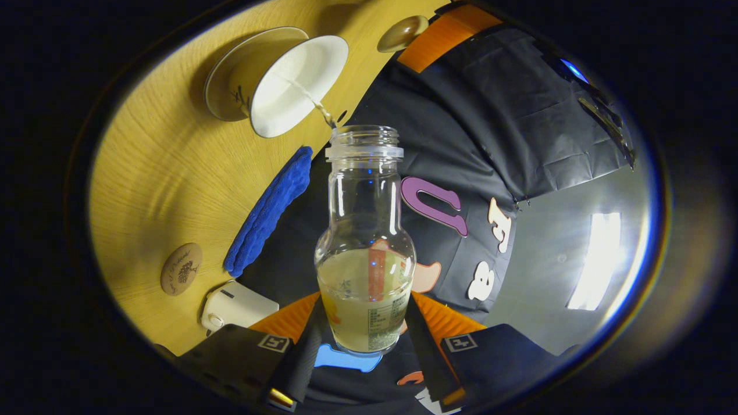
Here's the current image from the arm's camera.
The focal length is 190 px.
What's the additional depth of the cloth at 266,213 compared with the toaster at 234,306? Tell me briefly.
Estimated 13.1 cm.
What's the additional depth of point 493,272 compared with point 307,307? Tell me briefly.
Estimated 71.4 cm.
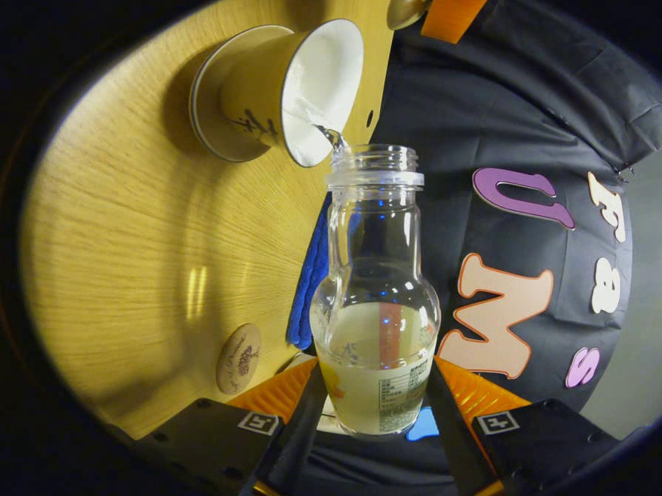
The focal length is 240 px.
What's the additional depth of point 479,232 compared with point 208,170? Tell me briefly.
Estimated 41.0 cm.
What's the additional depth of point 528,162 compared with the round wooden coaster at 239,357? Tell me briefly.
Estimated 31.2 cm.
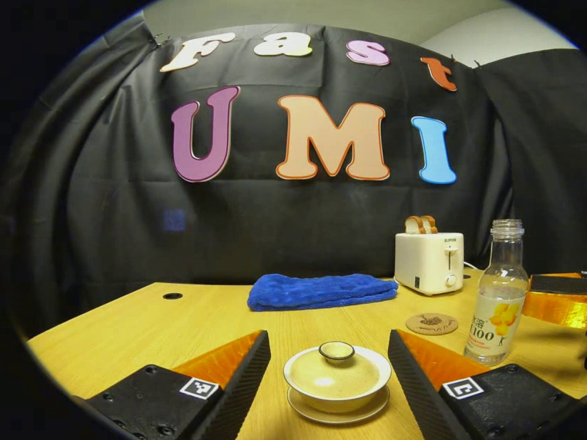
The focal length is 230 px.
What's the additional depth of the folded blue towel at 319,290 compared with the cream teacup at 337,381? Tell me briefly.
Estimated 38.0 cm.
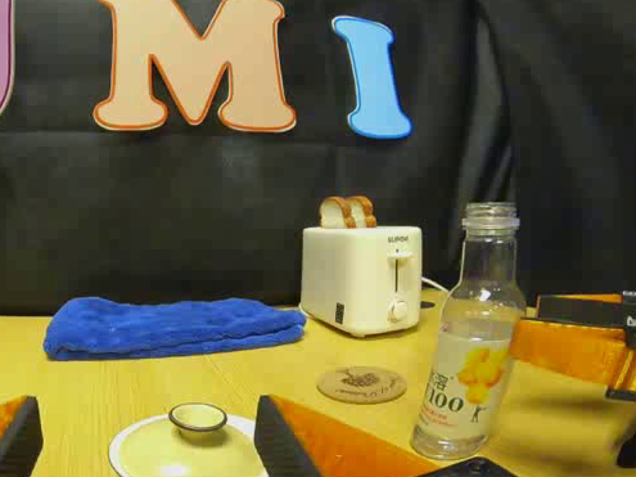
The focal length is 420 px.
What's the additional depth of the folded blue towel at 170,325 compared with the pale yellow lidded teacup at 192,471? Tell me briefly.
Estimated 36.1 cm.
